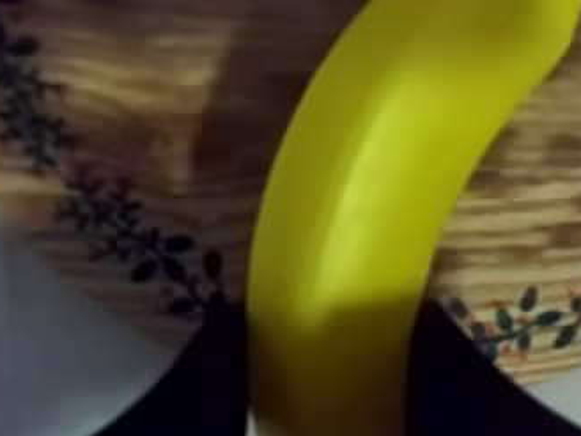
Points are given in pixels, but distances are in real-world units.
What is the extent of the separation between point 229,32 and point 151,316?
8.2 cm

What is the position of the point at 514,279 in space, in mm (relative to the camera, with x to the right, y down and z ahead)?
(70, 19, 206)

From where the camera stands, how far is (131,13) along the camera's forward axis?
0.567 ft

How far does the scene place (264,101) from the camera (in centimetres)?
18.7

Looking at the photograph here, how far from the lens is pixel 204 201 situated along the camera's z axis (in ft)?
0.62

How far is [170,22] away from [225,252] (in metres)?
0.07

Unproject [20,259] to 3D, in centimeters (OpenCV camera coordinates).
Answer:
(-8.1, 1.3, 19.5)

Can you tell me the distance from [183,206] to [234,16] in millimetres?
54

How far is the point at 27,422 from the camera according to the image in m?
0.21

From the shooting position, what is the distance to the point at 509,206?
202mm

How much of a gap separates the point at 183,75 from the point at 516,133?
99 millimetres

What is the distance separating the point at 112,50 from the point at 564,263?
0.493 feet

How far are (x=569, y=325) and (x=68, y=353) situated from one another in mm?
162

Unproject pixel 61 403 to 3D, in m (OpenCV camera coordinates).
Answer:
(-0.075, 0.061, 0.210)

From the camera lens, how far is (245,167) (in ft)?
0.62

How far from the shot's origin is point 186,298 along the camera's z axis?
19.3 centimetres

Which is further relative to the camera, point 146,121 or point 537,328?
point 537,328

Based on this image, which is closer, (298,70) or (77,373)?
(298,70)

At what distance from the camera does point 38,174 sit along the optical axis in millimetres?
177

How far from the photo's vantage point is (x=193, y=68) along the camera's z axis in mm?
181
